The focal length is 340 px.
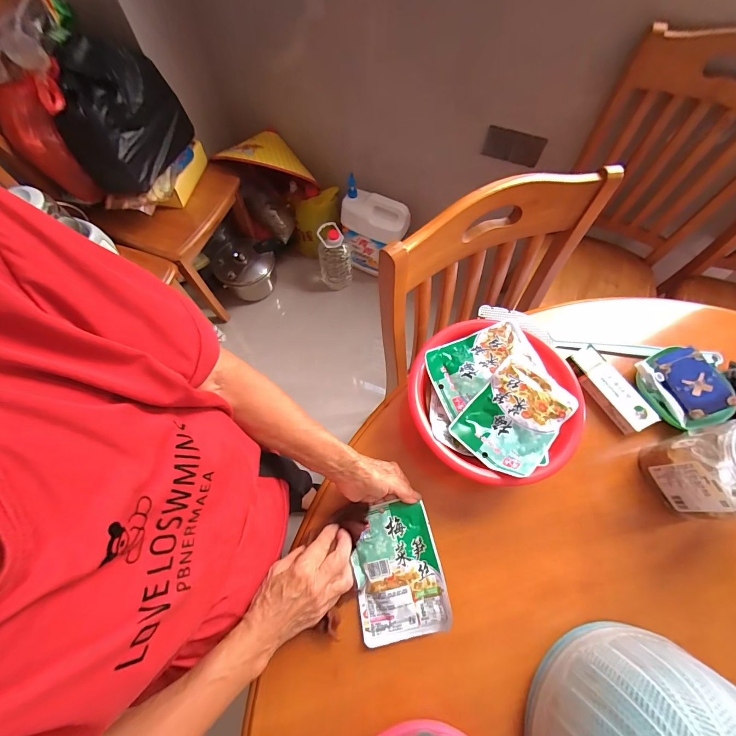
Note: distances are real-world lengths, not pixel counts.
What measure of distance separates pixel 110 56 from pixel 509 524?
1376mm

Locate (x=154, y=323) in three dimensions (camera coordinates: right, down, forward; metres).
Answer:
(-0.165, -0.034, 0.259)

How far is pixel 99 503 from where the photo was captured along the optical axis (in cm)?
19.4

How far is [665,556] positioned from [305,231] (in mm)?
1444

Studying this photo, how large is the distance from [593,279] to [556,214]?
606 millimetres

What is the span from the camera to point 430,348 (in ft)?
1.583

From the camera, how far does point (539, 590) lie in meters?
0.430

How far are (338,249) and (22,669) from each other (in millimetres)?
1328

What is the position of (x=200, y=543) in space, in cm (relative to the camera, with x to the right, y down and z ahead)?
(-13.5, 14.1, 27.0)

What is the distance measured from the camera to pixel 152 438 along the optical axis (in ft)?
0.760

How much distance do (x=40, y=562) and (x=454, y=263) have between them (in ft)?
1.938

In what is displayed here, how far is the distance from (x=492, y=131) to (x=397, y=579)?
1.195 metres

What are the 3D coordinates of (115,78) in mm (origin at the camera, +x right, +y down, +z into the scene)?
(-639, -732, 849)

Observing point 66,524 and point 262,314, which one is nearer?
point 66,524

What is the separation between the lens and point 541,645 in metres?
0.404

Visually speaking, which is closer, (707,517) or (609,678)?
(609,678)

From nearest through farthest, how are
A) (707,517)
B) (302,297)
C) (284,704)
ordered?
(284,704) < (707,517) < (302,297)

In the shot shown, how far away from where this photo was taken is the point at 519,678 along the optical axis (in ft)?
1.283

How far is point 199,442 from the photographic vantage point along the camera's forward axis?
27.0 centimetres

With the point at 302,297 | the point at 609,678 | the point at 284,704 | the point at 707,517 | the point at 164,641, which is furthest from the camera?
the point at 302,297

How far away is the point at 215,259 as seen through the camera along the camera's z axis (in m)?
1.369

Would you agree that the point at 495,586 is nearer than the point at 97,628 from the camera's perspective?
No

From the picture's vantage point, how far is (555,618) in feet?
1.366
